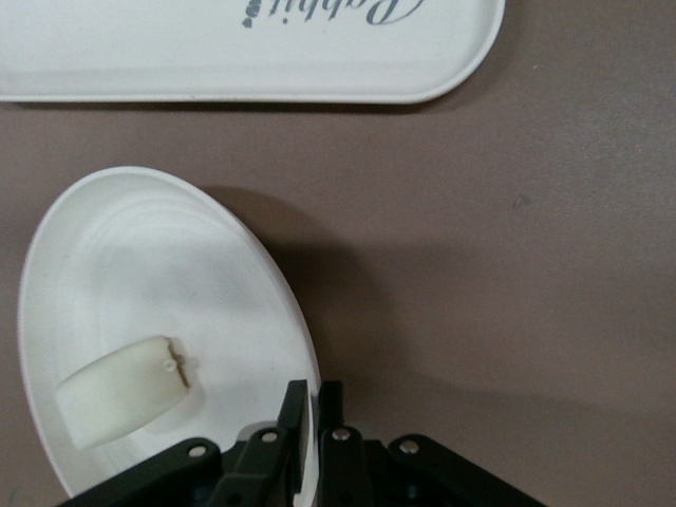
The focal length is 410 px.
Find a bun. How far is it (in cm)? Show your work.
Location: (125, 386)
Edges: (103, 356), (139, 428)
Size in the image = √((139 − 103)² + (428 − 356)²) = 80 px
Real size ≈ 3.7 cm
Depth = focal length × real size / size in the image = 410 × 3.7 / 80 = 19.0 cm
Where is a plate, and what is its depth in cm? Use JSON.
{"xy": [148, 285], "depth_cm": 21.0}
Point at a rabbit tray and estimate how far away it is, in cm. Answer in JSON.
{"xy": [242, 48], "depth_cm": 19.4}
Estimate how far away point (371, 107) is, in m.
0.18
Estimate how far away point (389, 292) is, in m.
0.18
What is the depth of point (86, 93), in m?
0.22
